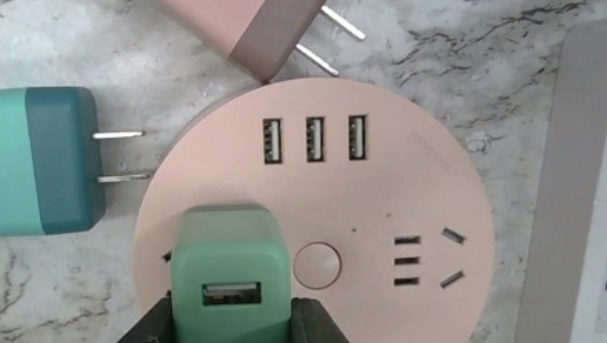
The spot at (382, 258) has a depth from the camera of 17.6 centimeters.
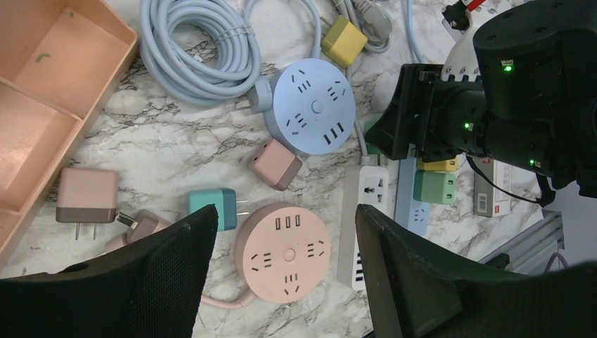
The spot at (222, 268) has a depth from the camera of 33.1 centimeters.
